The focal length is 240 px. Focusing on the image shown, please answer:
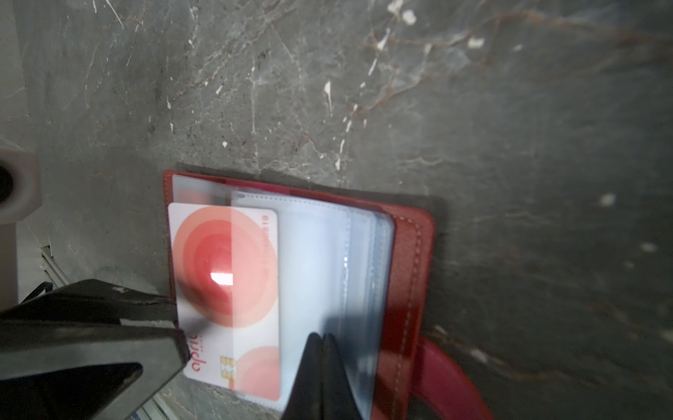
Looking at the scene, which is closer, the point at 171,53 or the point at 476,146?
the point at 476,146

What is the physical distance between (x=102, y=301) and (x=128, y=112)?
0.137 m

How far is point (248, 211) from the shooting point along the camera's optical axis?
9.7cm

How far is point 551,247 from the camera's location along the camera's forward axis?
6.1 centimetres

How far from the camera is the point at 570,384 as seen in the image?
0.204 ft

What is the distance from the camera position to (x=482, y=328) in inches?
2.81

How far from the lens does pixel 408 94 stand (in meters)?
0.074

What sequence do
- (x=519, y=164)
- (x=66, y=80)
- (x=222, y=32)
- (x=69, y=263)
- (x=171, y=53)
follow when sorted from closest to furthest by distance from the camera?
(x=519, y=164) → (x=222, y=32) → (x=171, y=53) → (x=66, y=80) → (x=69, y=263)

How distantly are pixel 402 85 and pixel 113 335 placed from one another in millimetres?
137

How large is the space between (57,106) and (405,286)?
0.438 m

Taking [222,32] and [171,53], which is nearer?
[222,32]

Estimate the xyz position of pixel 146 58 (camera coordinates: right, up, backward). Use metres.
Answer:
(-0.118, 0.096, -0.159)

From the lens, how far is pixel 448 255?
0.242ft

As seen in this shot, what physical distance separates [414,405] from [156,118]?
0.679 ft

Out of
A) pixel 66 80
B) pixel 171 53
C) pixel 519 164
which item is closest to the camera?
pixel 519 164

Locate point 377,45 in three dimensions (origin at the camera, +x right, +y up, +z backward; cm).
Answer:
(1.8, 5.1, -7.7)

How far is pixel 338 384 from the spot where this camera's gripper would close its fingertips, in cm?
2.9

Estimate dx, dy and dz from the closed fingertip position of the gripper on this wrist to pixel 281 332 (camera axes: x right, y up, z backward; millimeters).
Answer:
(-16, 1, -7)

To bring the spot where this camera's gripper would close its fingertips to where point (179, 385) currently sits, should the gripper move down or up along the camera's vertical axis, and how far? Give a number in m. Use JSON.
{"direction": "down", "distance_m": 0.086}

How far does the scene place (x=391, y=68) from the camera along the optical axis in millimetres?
76

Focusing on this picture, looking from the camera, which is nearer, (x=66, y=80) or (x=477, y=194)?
(x=477, y=194)

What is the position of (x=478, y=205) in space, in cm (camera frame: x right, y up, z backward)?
(4.5, 0.1, -6.8)

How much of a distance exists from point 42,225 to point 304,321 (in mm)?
675

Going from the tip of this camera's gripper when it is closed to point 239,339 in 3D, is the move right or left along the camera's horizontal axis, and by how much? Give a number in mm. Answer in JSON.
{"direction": "left", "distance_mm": 37}

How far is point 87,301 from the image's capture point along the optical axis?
0.397 feet

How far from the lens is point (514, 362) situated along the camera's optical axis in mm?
68

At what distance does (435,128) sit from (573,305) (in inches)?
2.20
